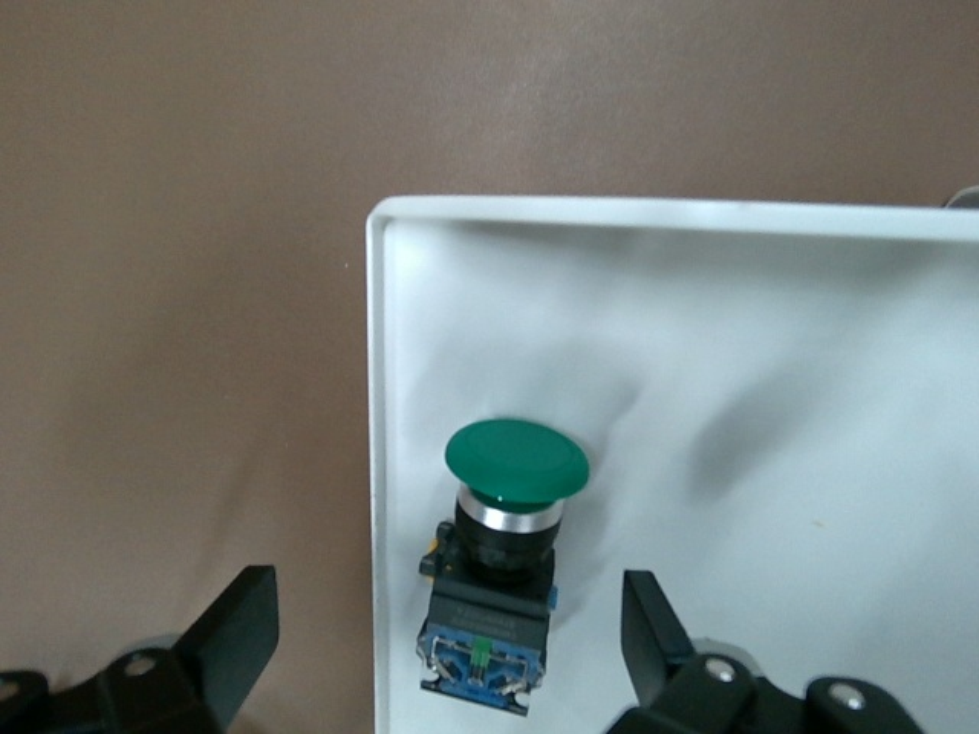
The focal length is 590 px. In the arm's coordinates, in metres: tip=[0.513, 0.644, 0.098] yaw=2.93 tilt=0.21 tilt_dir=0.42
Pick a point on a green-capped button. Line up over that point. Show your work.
Green-capped button: at (514, 462)
Where the gripper would land: (470, 543)
Offset right in the image ≈ 0.012 m
Offset up in the image ≈ 0.020 m
Image right, in the arm's axes = (cos(yaw), sin(yaw)) = (cos(2.93), sin(2.93)) = (-0.978, 0.210)
Image up, in the arm's axes = (-sin(yaw), cos(yaw)) = (-0.210, -0.978)
Move = offset right × image right + offset up × image up = 0.012 × (-0.978, 0.210) + 0.020 × (-0.210, -0.978) = (-0.016, -0.017) m
Goal = tip + move = (0.513, 0.644) + (-0.016, -0.017) = (0.497, 0.627) m
Distance to move = √((-0.016)² + (-0.017)²) = 0.023 m
Lined up already (within 0.02 m)? 0.023 ≥ 0.02, so no
